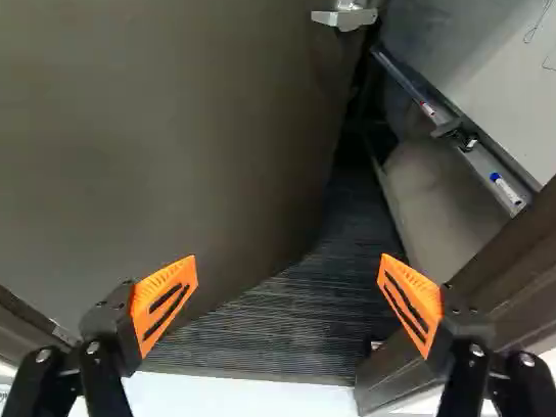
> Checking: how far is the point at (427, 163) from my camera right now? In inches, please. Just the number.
51.2
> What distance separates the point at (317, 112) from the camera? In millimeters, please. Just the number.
698
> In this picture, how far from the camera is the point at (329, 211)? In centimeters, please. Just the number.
157.8
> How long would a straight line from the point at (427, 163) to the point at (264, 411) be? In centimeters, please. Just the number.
137.8
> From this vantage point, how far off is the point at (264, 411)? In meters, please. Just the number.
0.918
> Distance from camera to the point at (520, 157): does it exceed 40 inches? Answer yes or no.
no
